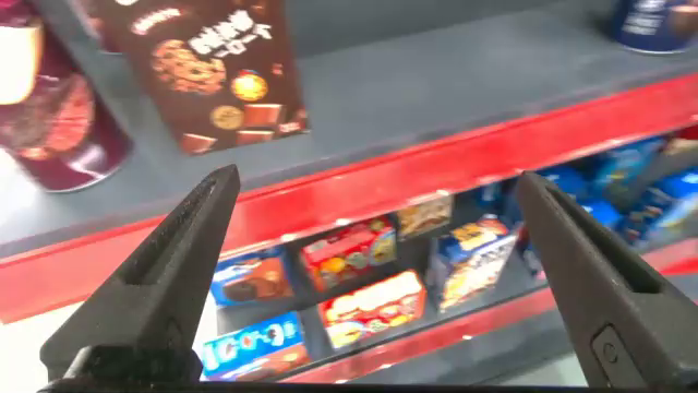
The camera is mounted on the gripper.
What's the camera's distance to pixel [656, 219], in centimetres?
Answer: 58.3 centimetres
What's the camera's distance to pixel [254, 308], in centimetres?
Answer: 55.1 centimetres
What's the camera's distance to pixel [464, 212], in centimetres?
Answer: 64.8 centimetres
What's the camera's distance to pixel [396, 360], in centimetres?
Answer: 54.1 centimetres
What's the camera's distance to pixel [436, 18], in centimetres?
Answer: 34.4 centimetres
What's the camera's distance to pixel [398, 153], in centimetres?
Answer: 24.0 centimetres
